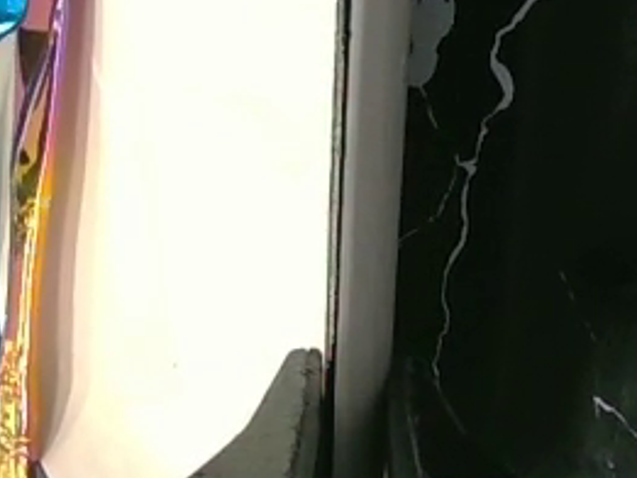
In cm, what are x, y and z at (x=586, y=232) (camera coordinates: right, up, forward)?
(4.3, 0.1, 15.2)

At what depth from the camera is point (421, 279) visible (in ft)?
0.594

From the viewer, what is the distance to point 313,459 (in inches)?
4.02

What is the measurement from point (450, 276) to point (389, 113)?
0.063m

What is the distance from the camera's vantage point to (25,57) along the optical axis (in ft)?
0.620

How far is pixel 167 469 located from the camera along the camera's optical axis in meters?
0.199

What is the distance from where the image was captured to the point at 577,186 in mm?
151

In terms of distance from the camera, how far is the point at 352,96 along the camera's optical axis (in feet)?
0.373

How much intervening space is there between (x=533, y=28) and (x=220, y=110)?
5.3 centimetres

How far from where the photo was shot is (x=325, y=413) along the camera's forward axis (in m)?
0.125

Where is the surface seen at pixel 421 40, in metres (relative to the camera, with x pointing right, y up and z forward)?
(0.018, 0.034, 0.165)

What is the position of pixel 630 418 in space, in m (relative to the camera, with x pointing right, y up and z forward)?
(0.052, -0.030, 0.156)

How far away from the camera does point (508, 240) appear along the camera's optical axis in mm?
163

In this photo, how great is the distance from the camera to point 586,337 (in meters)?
0.157
